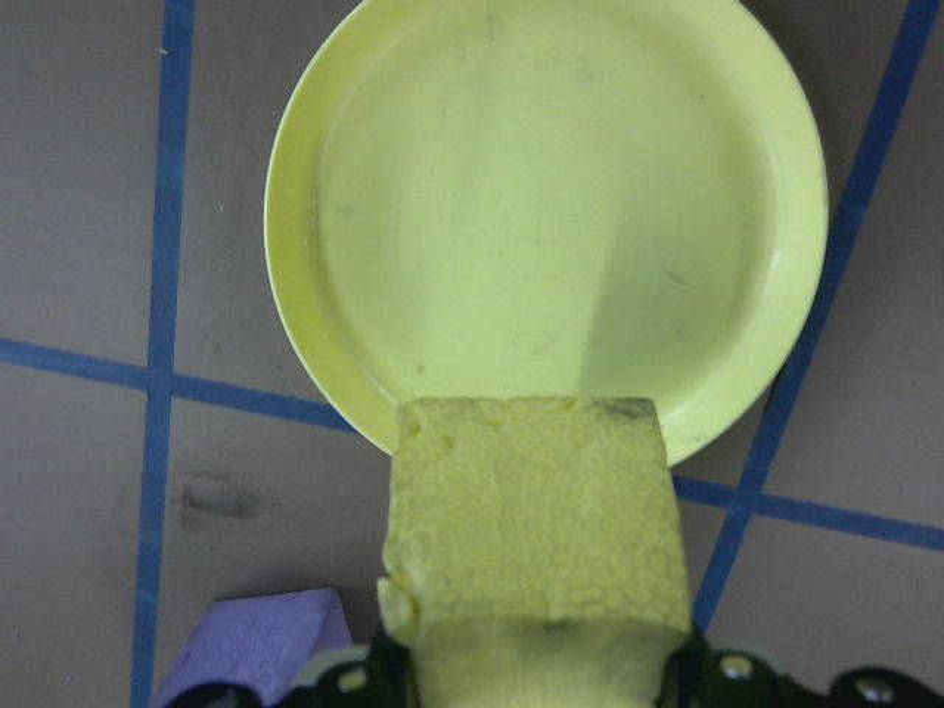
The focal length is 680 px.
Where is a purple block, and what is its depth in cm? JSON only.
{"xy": [254, 642], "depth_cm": 26.1}
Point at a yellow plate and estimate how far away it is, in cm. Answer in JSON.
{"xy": [549, 198], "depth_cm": 24.4}
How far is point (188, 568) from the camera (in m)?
0.305
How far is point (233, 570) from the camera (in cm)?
30.4
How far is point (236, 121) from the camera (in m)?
0.242
